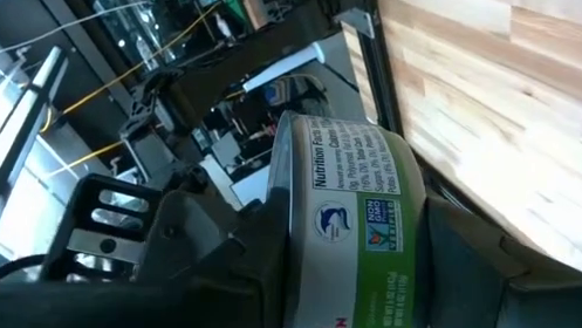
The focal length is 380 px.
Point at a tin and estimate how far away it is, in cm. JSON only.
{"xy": [350, 234], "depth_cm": 8.3}
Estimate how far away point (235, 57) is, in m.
0.569
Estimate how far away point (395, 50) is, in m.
0.699
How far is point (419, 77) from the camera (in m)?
0.664
